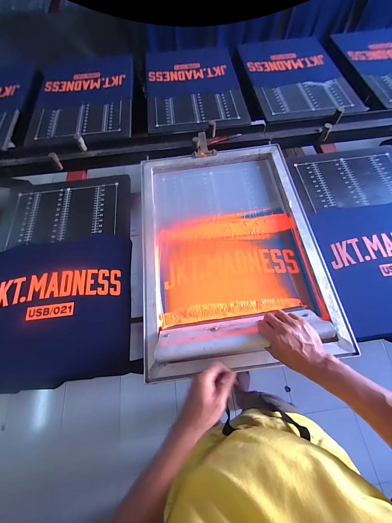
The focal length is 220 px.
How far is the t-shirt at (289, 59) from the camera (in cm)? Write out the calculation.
Edges: (242, 67), (330, 57)
True size ≈ 40.3 cm
Size in the image = √((330 - 242)² + (67 - 57)²) = 89 px
Depth = focal length × true size / size in the image = 220 × 40.3 / 89 = 99.6 cm
